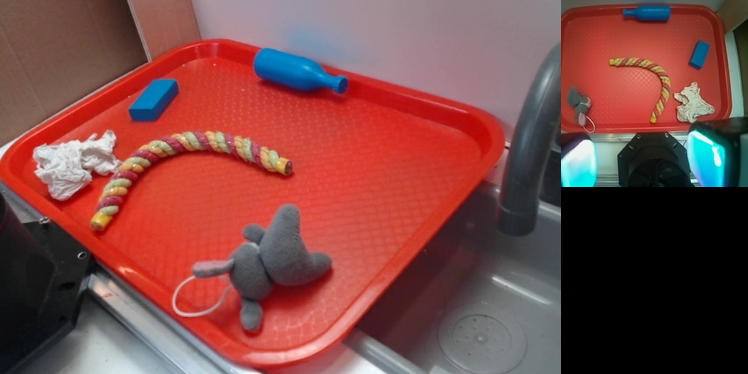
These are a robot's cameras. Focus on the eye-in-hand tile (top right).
Does the tray at (x=621, y=34) lie beyond 23 centimeters of the camera? yes
what depth is the spot at pixel (x=612, y=140) at
Measure in cm. Answer in a sentence. The camera is 28.1 centimeters from the spot at pixel (x=612, y=140).
Quick check: how far is the tray at (x=621, y=34) from the blue block at (x=699, y=54)? Measure in cm. Tell me briefly. Roughly 18.7 centimeters in a straight line.
